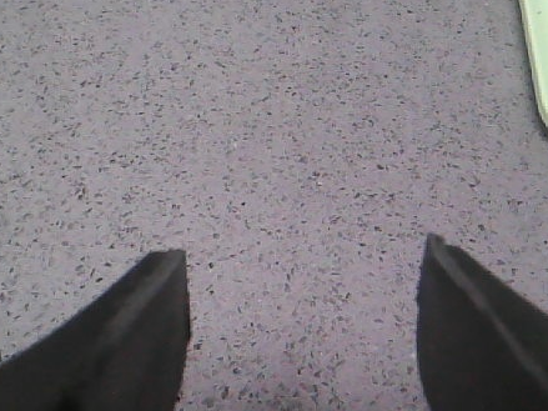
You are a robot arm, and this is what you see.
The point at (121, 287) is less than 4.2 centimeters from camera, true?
No.

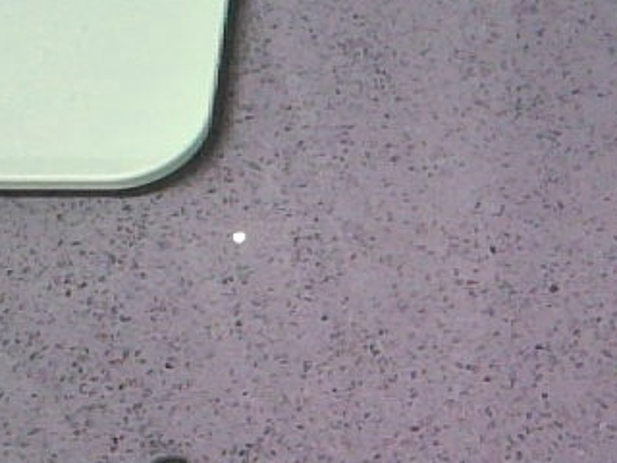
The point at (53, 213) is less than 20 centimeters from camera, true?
No.

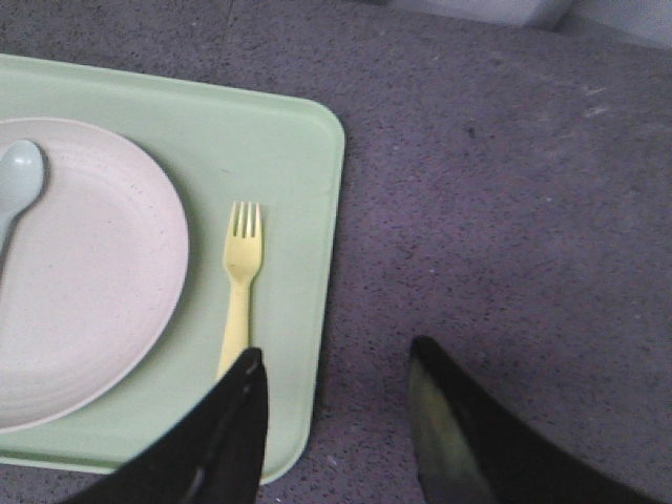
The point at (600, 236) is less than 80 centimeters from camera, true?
Yes.

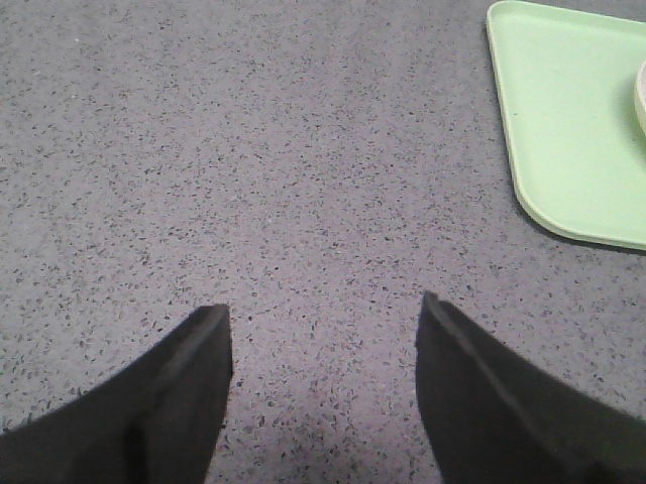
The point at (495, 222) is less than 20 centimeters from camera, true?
No.

